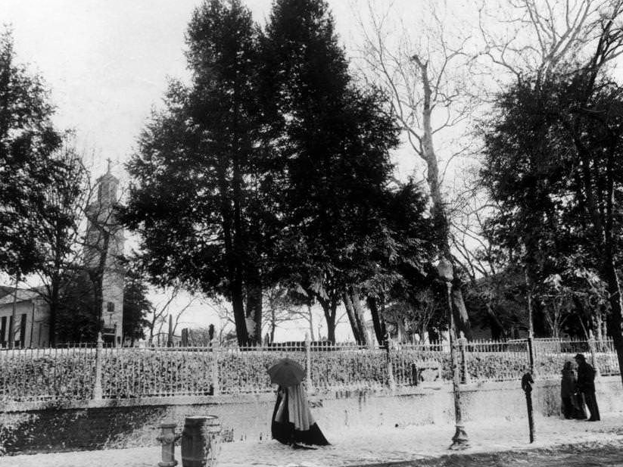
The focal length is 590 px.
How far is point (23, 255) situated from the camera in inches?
942

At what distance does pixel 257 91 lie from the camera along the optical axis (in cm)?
2492

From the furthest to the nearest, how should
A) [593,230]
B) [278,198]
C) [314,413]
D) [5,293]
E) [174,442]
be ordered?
[5,293] > [278,198] > [593,230] > [314,413] > [174,442]

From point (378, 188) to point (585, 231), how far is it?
8950 millimetres

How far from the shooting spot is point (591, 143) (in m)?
16.2

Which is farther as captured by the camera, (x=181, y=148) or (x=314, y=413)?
(x=181, y=148)

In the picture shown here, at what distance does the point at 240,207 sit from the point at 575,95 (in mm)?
13589

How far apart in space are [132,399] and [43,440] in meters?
1.81

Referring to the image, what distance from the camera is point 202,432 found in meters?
9.45

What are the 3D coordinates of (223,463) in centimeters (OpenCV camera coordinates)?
(-153, 399, 1024)

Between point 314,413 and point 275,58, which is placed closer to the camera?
point 314,413

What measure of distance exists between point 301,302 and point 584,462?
53.9 ft

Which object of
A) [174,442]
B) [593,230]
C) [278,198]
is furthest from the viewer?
[278,198]

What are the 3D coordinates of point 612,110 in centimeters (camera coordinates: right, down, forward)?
(704, -288, 1406)

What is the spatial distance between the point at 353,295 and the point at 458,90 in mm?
11539

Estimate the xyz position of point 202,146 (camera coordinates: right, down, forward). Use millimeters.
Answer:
(-4533, -3617, 24448)

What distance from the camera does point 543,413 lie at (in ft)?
58.2

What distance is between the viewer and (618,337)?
15121 millimetres

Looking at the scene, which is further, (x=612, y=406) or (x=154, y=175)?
(x=154, y=175)

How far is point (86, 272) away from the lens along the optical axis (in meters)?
33.8

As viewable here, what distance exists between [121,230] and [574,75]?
24.2 metres

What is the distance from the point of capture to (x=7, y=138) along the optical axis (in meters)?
24.0

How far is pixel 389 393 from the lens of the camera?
15.1 m
